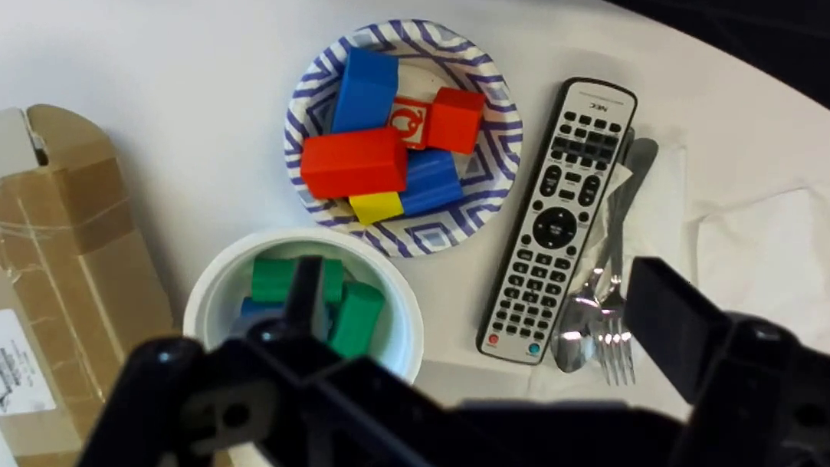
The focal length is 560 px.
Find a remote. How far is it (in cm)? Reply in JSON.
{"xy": [556, 221], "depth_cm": 38.5}
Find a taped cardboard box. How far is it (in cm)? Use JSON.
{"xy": [48, 258], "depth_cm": 33.6}
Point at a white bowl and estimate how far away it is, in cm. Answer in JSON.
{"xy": [303, 241], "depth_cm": 36.0}
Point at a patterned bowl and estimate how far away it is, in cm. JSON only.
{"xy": [497, 128], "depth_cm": 36.4}
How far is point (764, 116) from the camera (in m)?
0.386
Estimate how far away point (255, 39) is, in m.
0.368
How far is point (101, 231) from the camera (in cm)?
34.5
